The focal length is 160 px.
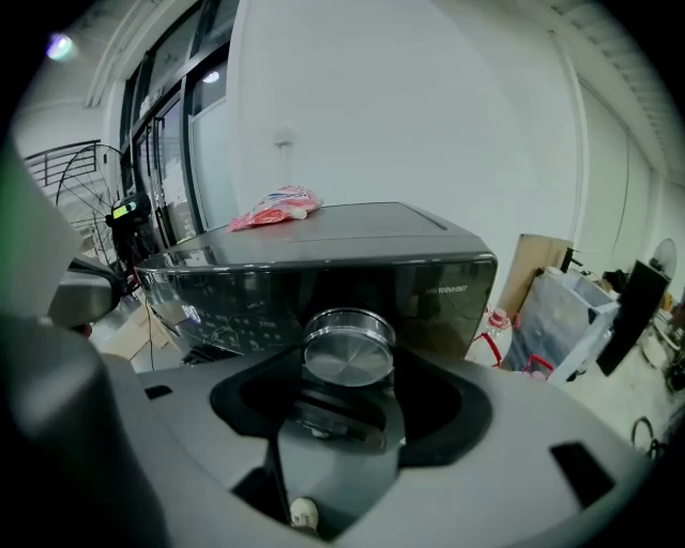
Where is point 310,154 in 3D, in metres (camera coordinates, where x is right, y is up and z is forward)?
(-0.179, 0.580, 0.689)

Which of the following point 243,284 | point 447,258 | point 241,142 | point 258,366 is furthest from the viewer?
point 241,142

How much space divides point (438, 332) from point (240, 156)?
1171mm

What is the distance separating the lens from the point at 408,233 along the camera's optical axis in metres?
0.117

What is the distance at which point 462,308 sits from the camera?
92 millimetres

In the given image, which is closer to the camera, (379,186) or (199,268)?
(199,268)

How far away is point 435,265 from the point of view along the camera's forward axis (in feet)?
0.276

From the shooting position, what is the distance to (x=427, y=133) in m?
0.552

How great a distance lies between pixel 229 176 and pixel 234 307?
1595 millimetres

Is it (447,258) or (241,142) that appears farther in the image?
(241,142)

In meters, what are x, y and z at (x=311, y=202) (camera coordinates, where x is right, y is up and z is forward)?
(-0.082, 0.161, 0.356)

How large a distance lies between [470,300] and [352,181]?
78.0 cm

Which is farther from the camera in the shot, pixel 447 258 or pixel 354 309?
pixel 354 309

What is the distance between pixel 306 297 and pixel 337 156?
2.652 feet

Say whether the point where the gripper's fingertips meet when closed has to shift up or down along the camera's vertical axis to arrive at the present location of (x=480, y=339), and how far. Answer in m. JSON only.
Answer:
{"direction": "down", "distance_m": 0.132}

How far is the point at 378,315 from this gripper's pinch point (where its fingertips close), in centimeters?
3.7

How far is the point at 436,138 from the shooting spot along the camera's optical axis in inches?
21.82

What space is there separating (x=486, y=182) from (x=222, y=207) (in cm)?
199.2

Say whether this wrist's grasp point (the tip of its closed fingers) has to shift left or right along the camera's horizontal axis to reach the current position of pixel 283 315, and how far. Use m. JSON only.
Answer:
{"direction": "left", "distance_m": 0.039}

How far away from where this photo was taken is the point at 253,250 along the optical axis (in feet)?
0.404

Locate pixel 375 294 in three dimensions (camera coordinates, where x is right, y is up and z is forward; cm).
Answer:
(1.7, -1.4, 9.4)

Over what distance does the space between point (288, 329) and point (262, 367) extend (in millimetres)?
59

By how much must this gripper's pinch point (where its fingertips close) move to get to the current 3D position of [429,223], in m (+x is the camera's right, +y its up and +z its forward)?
(0.084, 0.098, 0.031)

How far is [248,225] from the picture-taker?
300 mm

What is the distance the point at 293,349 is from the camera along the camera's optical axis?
8.4 centimetres

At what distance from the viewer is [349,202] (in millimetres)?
771

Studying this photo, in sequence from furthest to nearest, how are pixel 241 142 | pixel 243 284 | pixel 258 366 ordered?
pixel 241 142
pixel 243 284
pixel 258 366
